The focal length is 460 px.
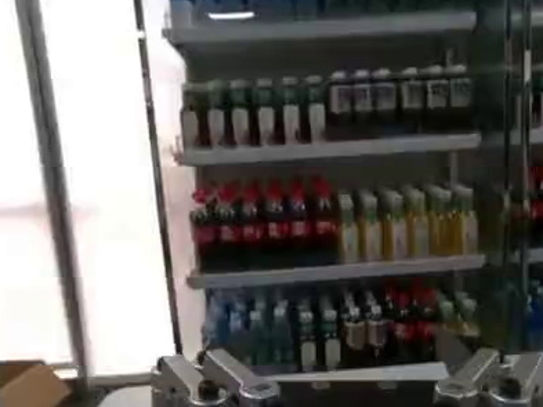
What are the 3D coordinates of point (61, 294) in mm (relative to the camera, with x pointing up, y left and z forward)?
(-398, 903, 2050)

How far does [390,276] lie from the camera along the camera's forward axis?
150.8 centimetres

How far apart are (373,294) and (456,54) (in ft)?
2.764

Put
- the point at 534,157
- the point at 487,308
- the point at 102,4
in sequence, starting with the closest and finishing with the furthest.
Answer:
1. the point at 487,308
2. the point at 534,157
3. the point at 102,4

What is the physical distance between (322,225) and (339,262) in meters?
0.122

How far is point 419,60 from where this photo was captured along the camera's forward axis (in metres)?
1.570

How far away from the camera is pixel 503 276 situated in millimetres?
1213

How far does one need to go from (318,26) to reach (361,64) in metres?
0.331

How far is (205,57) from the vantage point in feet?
5.131

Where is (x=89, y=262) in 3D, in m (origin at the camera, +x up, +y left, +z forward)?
(-0.259, 0.781, 2.042)

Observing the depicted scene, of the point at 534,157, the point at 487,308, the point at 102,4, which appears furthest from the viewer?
the point at 102,4

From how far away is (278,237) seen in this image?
1340 mm

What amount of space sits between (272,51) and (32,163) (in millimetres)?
1173

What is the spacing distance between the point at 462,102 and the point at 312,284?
76.4 centimetres

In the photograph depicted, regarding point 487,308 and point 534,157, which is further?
point 534,157

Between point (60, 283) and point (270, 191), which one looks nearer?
point (270, 191)

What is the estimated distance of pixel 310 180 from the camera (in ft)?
5.071

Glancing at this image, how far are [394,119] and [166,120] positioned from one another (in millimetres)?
656

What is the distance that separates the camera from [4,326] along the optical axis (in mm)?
2118

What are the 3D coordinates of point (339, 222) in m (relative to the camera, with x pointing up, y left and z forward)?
(-0.058, -0.203, 1.344)

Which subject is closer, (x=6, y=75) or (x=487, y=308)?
(x=487, y=308)

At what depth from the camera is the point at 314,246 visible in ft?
4.462

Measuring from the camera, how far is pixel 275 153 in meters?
1.317
